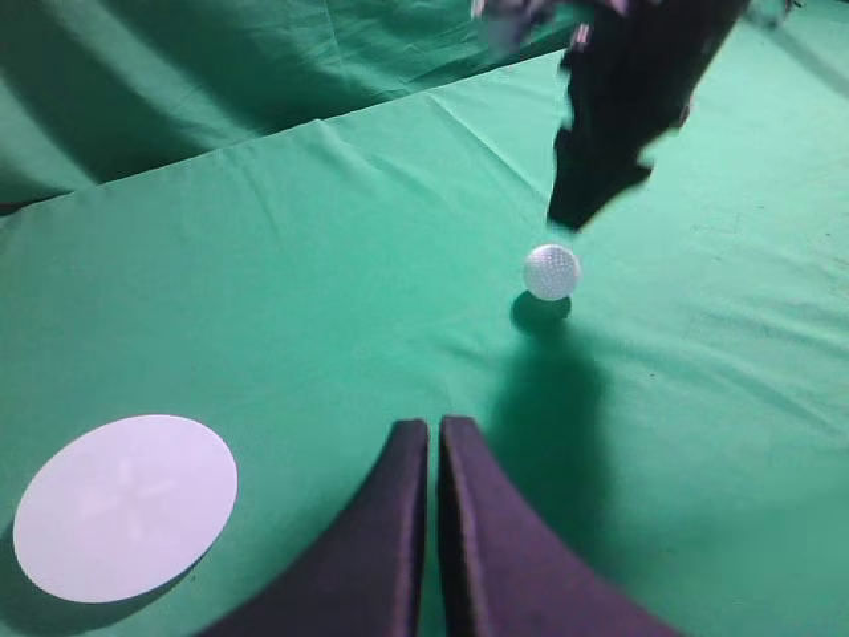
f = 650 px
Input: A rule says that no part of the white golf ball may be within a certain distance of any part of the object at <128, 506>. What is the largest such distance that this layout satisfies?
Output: 225 mm
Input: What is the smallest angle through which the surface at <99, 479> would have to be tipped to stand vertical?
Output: 83 degrees
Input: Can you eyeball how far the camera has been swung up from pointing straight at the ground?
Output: 47 degrees
